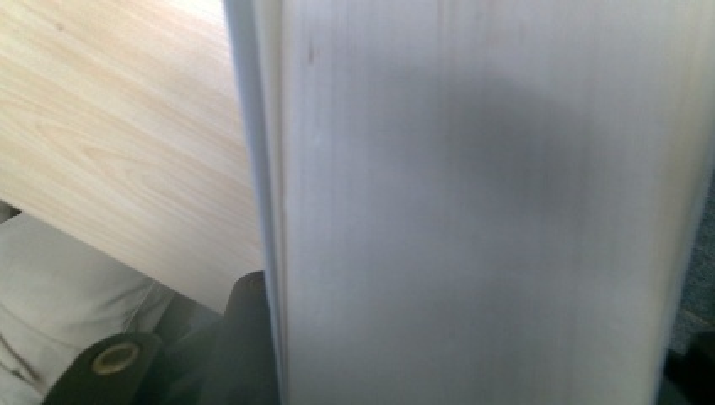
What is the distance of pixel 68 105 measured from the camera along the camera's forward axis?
29.9cm

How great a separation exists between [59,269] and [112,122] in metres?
0.19

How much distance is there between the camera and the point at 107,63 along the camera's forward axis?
29.5cm

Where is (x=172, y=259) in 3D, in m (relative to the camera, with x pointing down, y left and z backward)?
(0.049, 0.157, -0.312)

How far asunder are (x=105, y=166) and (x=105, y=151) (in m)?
0.01

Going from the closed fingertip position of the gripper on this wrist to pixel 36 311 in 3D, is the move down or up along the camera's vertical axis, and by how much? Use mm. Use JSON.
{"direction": "down", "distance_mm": 106}

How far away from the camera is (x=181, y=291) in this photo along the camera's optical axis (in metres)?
0.32

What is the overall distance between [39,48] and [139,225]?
161 mm

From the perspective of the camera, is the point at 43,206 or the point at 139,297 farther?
the point at 139,297

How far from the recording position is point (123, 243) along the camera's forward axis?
31.1 centimetres

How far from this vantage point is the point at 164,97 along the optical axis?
298mm

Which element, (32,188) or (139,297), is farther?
(139,297)

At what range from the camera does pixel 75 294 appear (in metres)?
0.38

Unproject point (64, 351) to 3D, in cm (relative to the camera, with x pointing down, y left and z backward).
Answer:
(15.9, 31.0, -38.6)

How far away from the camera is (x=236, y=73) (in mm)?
296

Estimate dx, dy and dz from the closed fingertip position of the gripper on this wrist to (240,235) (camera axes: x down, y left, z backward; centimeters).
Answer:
(2.2, 10.7, -19.8)

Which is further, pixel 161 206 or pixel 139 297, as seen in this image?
pixel 139 297

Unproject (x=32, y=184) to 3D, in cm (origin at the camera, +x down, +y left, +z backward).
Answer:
(-1.4, 27.2, -30.6)

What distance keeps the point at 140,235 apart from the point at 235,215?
0.08 metres

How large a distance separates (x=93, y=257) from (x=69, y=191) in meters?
0.11

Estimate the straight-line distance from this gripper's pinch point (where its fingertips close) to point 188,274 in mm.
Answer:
259

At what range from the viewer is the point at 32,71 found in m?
0.30

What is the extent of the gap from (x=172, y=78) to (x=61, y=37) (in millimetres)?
94

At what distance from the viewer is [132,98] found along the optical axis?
0.30 m
